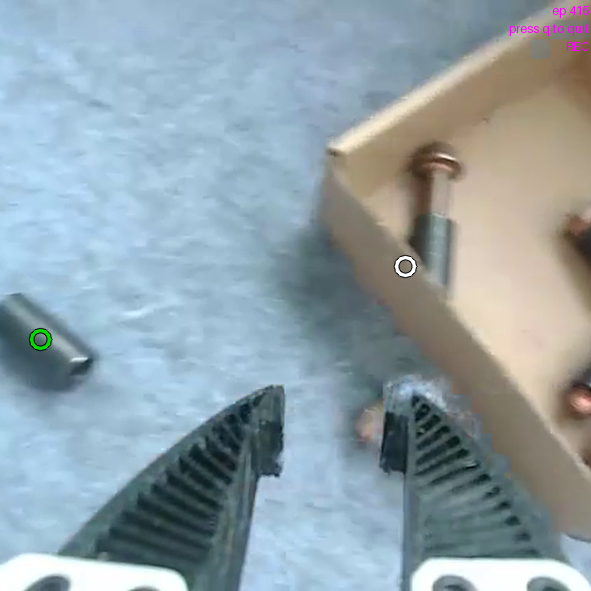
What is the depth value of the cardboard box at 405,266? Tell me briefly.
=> The estimated depth of the cardboard box at 405,266 from the camera is 18 cm.
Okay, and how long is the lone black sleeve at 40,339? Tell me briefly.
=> The overall length of the lone black sleeve at 40,339 works out to 4 cm.
